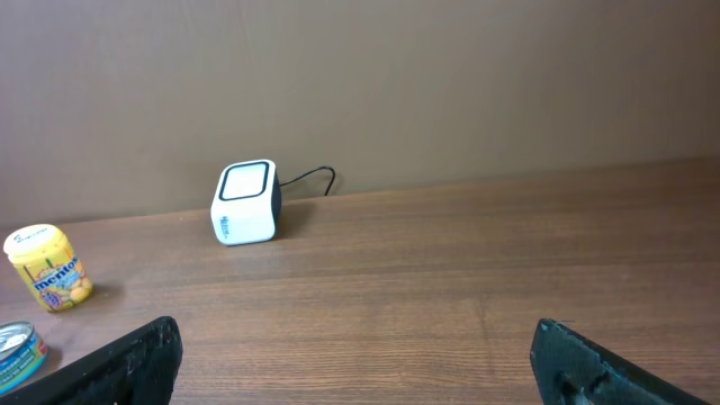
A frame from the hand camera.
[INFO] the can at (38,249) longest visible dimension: 4.4 inches.
